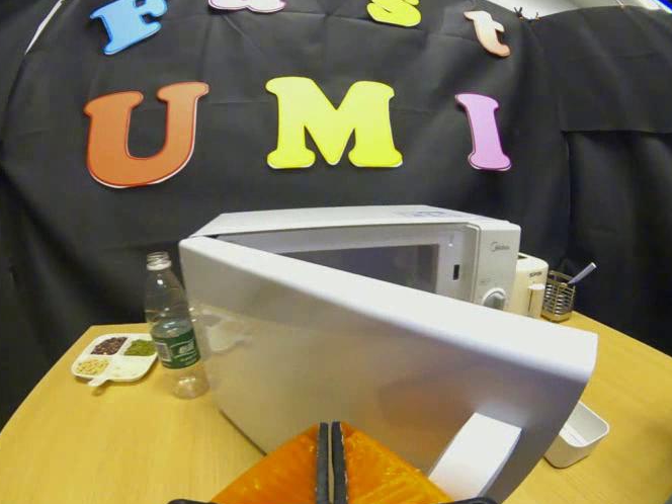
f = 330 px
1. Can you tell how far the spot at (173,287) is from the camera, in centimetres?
I'd say 38.5cm.
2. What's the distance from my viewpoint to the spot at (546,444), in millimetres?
84mm from the camera.
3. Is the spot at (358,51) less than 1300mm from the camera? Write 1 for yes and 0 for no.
1
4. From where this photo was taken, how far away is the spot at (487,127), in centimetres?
Around 90.3cm.
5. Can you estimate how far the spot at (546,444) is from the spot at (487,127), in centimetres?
About 107.0cm.
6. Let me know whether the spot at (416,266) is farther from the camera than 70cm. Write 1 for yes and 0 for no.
0
